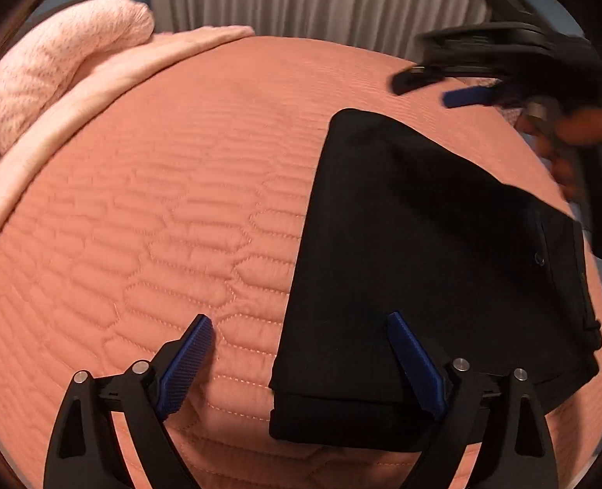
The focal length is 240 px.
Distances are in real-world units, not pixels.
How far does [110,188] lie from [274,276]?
0.175 metres

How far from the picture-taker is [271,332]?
115 millimetres

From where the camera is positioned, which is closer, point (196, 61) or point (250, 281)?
point (250, 281)

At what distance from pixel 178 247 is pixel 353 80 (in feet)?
1.493

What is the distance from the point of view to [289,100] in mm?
283

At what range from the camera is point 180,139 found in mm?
207

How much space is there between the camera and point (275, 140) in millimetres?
214

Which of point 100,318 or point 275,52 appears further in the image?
point 275,52

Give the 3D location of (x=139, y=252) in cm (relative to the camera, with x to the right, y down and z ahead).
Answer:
(-10.4, 0.4, 13.0)

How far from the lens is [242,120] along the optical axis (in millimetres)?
235

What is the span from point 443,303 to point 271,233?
116mm

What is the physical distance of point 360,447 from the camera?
3.17 inches

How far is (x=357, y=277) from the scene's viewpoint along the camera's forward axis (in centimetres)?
12.9

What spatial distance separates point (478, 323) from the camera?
0.116 m

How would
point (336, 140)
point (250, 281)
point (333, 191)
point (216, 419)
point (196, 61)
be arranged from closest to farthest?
point (216, 419), point (250, 281), point (333, 191), point (336, 140), point (196, 61)

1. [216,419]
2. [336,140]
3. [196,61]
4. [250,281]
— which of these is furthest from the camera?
[196,61]

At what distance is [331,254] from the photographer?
0.135m

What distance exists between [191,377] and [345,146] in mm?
202

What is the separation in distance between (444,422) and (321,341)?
2.76 inches

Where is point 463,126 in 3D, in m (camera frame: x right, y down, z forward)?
(0.331, -0.245, 0.365)

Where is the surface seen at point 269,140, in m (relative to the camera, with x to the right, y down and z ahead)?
(-0.030, -0.099, 0.212)

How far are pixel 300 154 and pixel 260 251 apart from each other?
0.108 m

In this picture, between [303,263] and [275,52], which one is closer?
[303,263]
